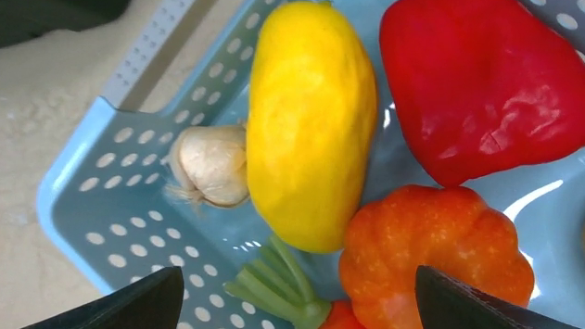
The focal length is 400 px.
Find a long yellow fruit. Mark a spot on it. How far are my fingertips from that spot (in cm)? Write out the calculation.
Where the fingertips would meet: at (296, 275), depth ≈ 14.6 cm
Long yellow fruit: at (313, 90), depth ≈ 17.0 cm
Ahead = object depth - fingertip depth = 17.0 - 14.6 = 2.4 cm
Right of the fingertips ≈ 0.7 cm
Down from the fingertips ≈ -7.2 cm
Total distance = sqrt(ahead^2 + right^2 + down^2) = sqrt(2.4^2 + 0.7^2 + (-7.2)^2) = 7.6 cm
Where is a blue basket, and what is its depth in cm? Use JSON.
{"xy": [124, 234], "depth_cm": 20.1}
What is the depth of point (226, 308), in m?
0.211
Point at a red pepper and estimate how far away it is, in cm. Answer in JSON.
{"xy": [496, 99], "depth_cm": 14.6}
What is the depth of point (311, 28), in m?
0.171
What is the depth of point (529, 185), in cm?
20.6
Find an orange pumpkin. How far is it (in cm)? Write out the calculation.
Position in the image: (430, 226)
Edges: (356, 316), (504, 215)
Apparent span = sqrt((504 - 356)^2 + (316 - 215)^2) = 179 px
True span ≈ 7.7 cm
Depth = focal length * true span / apparent span = 400 * 7.7 / 179 = 17.2 cm
